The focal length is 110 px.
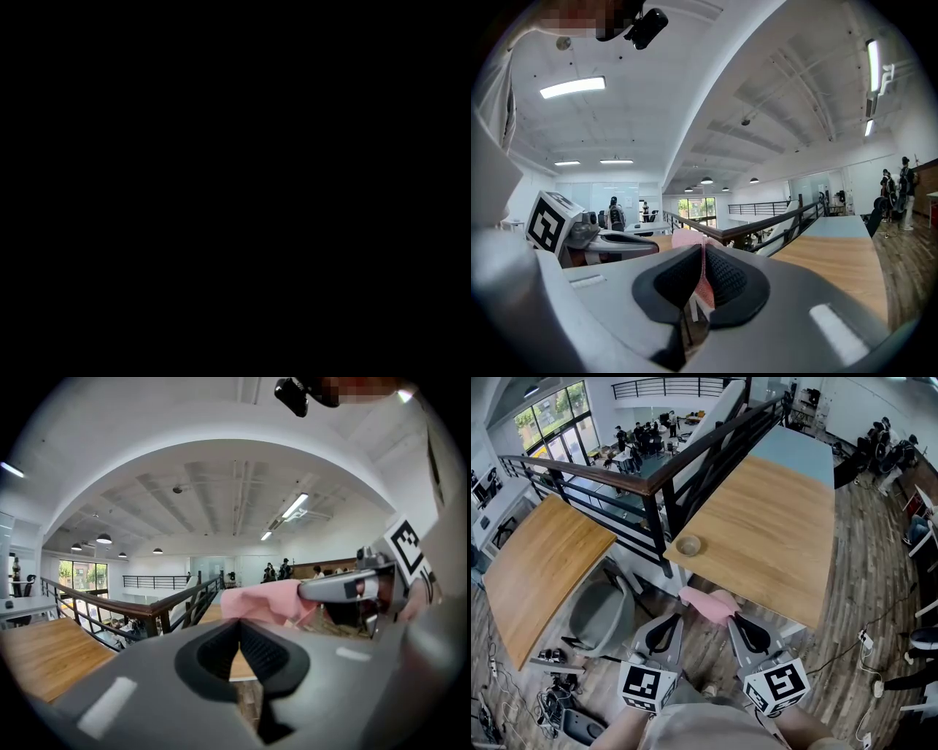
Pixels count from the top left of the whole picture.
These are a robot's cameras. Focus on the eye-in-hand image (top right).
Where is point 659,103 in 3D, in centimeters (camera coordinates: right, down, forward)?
(-115.1, -224.9, 231.2)

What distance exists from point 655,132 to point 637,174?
2.322 m

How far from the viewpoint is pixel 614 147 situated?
3704 mm

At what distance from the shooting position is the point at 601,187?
3.973 meters

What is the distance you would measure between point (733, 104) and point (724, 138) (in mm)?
1732

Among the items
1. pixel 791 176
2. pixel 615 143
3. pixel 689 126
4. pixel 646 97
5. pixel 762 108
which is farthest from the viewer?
pixel 791 176

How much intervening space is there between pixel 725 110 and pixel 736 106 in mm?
332

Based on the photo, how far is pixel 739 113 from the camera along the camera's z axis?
111.45 inches

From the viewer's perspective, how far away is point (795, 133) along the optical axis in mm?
3410

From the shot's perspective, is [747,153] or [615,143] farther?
[747,153]

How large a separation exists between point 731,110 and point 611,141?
4481 mm

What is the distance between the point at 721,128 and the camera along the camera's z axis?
140.46 inches

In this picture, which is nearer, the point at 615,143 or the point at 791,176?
the point at 615,143

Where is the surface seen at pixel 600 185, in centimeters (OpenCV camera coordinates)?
(-470.9, -19.5, 397.1)

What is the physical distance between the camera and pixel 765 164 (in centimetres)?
640.1

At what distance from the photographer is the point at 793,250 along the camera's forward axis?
747 mm

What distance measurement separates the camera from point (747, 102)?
88.58 inches
